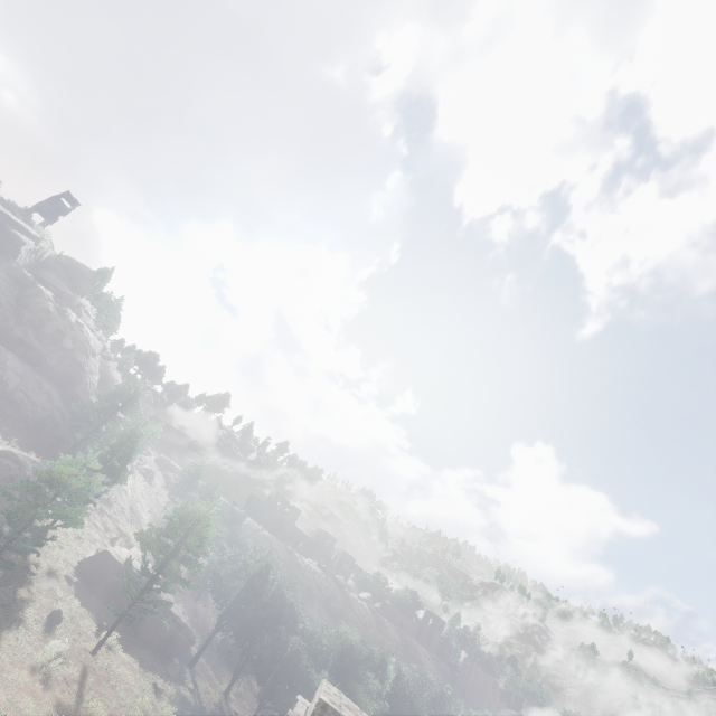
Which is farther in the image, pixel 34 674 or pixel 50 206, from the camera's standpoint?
pixel 50 206

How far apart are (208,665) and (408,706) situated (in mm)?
23037

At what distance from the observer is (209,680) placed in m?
37.2

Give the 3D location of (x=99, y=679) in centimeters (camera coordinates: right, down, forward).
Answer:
(-1679, 2085, 2320)

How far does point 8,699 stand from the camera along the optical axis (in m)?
17.6

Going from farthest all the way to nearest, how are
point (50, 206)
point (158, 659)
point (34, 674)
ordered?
point (50, 206) → point (158, 659) → point (34, 674)

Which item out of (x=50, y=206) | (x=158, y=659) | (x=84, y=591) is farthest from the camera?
(x=50, y=206)

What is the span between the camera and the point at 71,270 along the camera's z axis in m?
63.8

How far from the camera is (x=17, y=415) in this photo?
39375mm

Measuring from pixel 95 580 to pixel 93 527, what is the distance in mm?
10381

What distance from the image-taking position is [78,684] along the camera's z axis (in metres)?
21.8

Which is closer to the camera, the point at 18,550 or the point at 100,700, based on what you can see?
the point at 18,550

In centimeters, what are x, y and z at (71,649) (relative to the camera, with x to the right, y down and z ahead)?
(-1869, 1898, 2331)

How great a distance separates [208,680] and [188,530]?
74.0 feet

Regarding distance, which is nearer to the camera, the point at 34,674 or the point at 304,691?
the point at 34,674

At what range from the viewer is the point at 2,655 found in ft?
62.7

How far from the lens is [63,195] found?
6862 cm

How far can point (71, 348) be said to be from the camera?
150ft

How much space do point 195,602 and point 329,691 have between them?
2425 inches

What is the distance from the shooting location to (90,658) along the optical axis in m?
24.0

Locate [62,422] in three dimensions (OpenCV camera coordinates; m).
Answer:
(-36.32, 7.90, 43.94)

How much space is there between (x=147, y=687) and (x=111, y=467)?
55.4 feet

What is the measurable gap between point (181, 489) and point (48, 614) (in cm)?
5334
